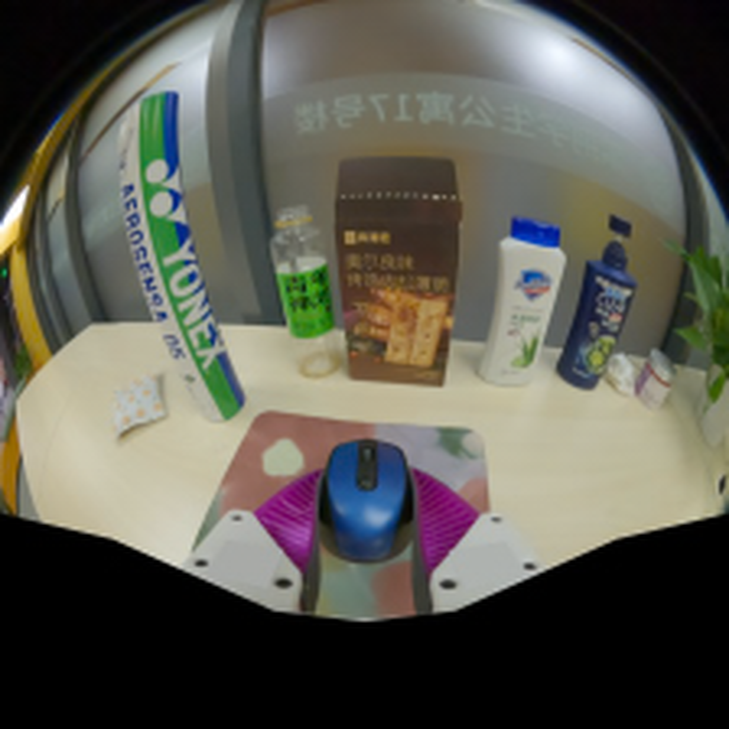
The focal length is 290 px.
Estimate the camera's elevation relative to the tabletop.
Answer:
23.9 centimeters
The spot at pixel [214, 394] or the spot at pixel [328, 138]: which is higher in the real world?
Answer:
The spot at pixel [328, 138]
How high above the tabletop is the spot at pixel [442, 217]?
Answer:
20.0 centimeters
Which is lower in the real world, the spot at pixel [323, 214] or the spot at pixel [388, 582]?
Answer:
The spot at pixel [388, 582]
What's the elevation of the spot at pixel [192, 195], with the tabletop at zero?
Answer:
27.6 centimeters
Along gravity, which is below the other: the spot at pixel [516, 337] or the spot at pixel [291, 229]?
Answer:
The spot at pixel [516, 337]
